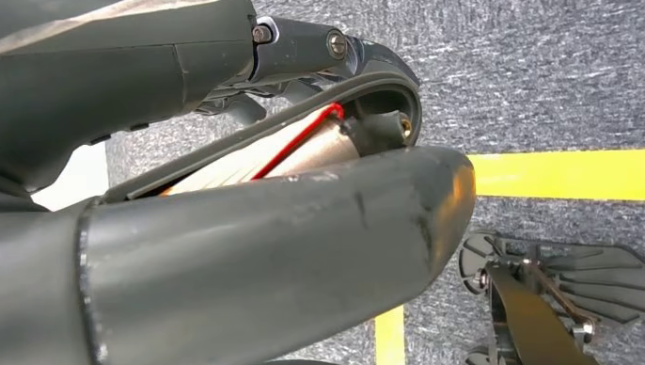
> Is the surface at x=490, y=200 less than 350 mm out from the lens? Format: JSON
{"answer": false}
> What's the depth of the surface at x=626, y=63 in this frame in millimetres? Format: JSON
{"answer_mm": 591}
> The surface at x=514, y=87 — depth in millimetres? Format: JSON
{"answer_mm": 680}
